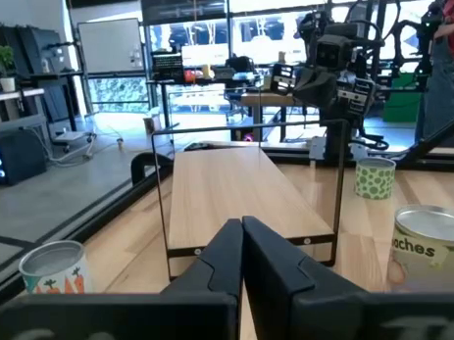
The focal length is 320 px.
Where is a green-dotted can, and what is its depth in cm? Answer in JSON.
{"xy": [376, 168], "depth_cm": 53.7}
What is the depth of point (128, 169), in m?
3.199
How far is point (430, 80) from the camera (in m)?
1.789
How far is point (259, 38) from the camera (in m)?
3.583
